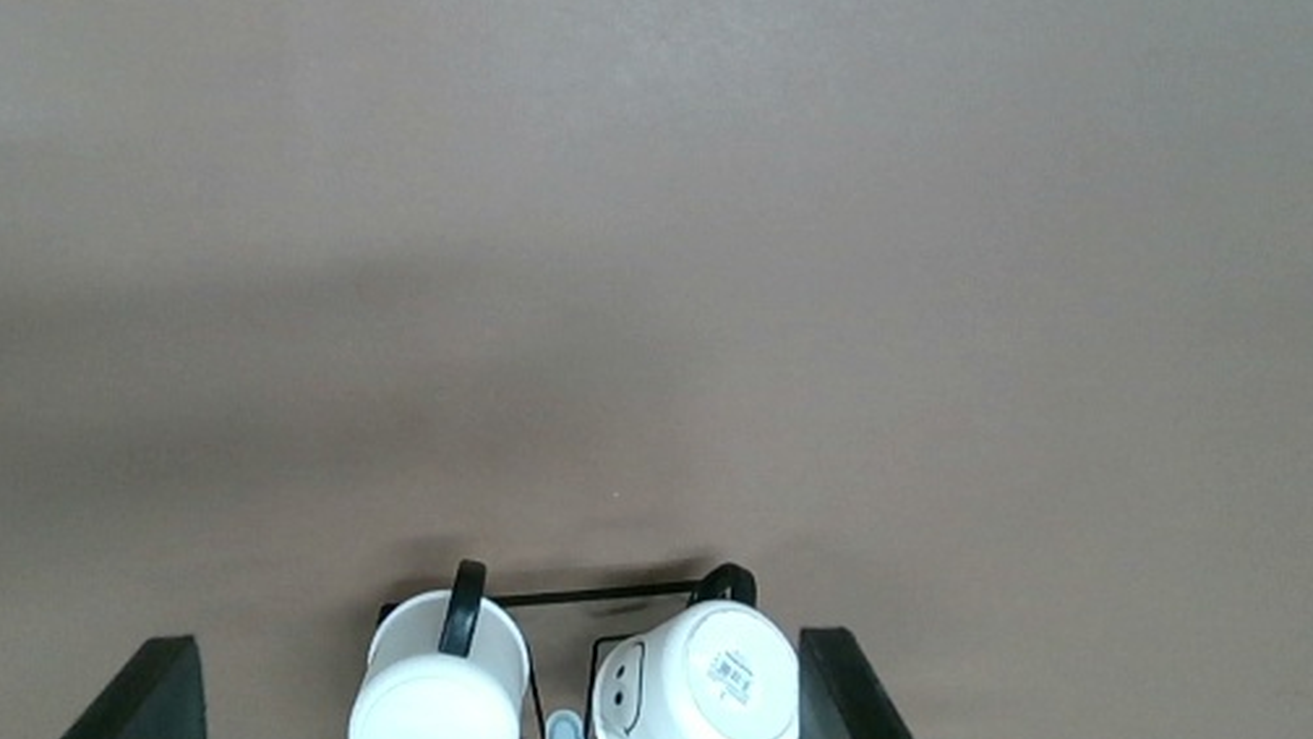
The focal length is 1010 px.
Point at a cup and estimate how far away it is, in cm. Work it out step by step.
Pixel: (434, 722)
Opposite edges: (370, 671), (519, 708)
Size in the image = sqrt((519 - 370)^2 + (708 - 671)^2) = 154 px
True size: about 7.9 cm
Depth = focal length * true size / size in the image = 1010 * 7.9 / 154 = 51.8 cm
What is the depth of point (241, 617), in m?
0.648
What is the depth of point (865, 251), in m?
0.625
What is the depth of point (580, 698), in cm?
66.7
